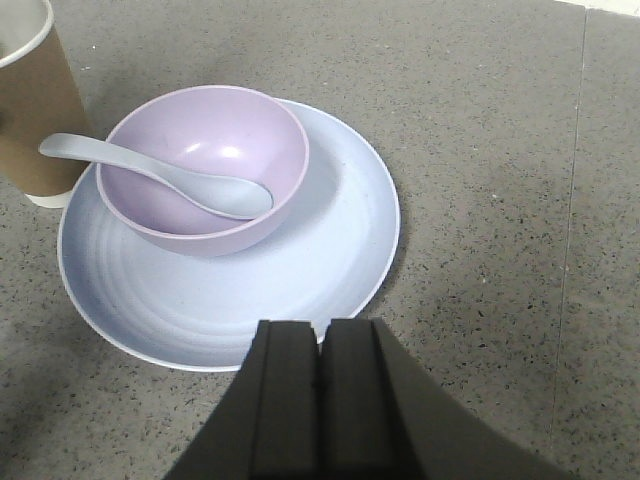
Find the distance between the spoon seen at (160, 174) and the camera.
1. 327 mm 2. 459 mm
1. 327 mm
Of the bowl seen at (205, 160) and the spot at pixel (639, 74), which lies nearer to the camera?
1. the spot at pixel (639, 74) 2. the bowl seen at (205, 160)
2. the bowl seen at (205, 160)
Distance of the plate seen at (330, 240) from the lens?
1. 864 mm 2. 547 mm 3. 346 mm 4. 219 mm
3. 346 mm
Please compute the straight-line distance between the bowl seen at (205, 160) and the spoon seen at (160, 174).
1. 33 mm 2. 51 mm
2. 51 mm
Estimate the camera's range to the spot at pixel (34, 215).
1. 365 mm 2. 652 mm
1. 365 mm
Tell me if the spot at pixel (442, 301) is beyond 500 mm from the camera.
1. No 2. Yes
1. No
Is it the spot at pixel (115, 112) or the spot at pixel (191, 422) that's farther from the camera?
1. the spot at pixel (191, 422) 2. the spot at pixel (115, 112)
2. the spot at pixel (115, 112)
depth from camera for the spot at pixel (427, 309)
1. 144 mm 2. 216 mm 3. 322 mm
3. 322 mm
